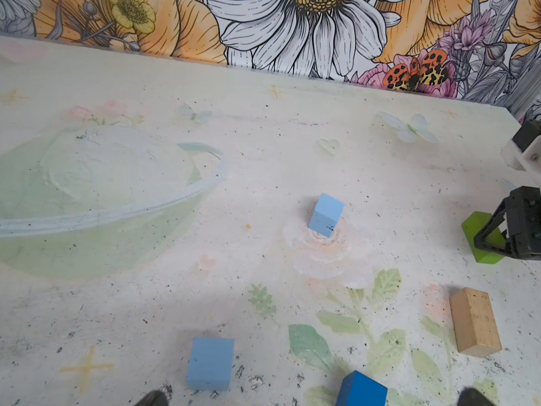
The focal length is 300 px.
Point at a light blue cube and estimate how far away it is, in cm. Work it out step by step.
Position in the image: (329, 206)
Edges: (318, 232), (334, 198)
Apparent size = √((334 − 318)² + (232 − 198)²) = 38 px
True size ≈ 4.1 cm
Depth = focal length × true size / apparent size = 300 × 4.1 / 38 = 32.4 cm
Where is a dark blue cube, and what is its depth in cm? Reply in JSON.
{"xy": [361, 398], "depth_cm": 23.3}
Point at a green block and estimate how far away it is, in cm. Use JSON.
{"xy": [479, 224], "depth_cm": 40.9}
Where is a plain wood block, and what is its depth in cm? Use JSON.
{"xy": [476, 331], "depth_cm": 29.9}
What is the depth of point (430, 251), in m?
0.38
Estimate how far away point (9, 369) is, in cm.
21.0
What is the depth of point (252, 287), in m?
0.29
